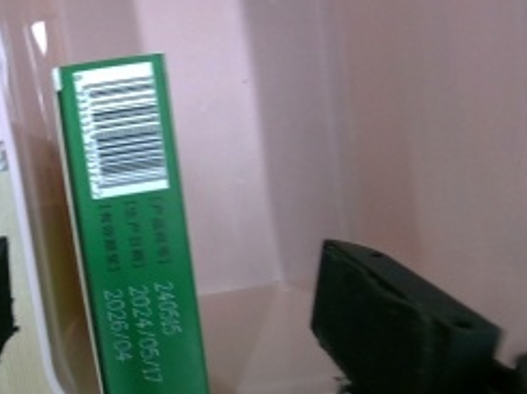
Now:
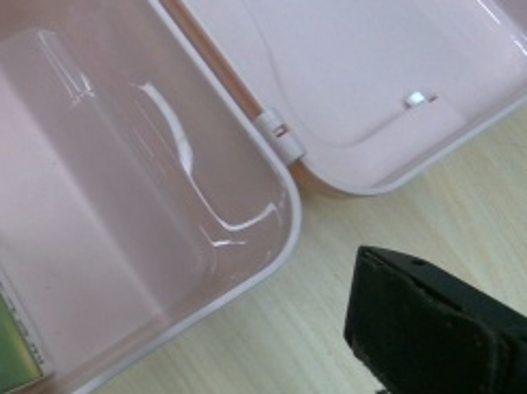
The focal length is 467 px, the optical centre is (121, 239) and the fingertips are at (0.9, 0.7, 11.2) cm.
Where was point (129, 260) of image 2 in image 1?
[274, 217]
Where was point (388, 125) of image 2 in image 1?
out of view
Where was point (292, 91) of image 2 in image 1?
out of view
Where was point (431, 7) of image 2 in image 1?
out of view
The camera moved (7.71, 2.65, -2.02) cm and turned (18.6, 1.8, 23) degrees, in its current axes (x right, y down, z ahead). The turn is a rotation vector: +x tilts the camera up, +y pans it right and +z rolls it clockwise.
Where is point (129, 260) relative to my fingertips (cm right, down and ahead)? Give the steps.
Match in image 1: (274, 217)
Lens distortion: small
Without the rotation = (274, 217) rotated by (-18.6, -1.8, -23) degrees = (270, 310)
Disparity in x = 270 - 129 = 141 px
Pixels from centre = 270 - 121 = 149 px
Depth = (focal length × move right - pixels from centre × move ahead) / disparity = (467 × 7.71 - 149 × (-2.02)) / 141 = (3600.57 - (-300.98)) / 141 = 3901.55 / 141 = 27.7 cm
Right of the camera = (x - centre x) × depth / focal length = (129 - 121) × 27.7 / 467 = 0.5 cm
Down from the camera = (y - centre y) × depth / focal length = (260 - 239) × 27.7 / 467 = 1.2 cm
Offset = (right, down, depth) - fingertips = (0.5, 1.2, 27.7) - (0.9, 0.7, 11.2) = (-0.4, 0.5, 16.5) cm
If I closed now, would that point be between the fingertips? no
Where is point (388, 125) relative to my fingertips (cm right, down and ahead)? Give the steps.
Match in image 1: out of view, so can't triangulate
Estimated depth ≈ 19.0 cm
Right of the camera ≈ 11.0 cm
Down from the camera ≈ -4.7 cm
Offset = (right, down, depth) - fingertips = (11.0, -4.7, 19.0) - (0.9, 0.7, 11.2) = (10.1, -5.4, 7.8) cm
If I closed now, would that point be between the fingertips? no
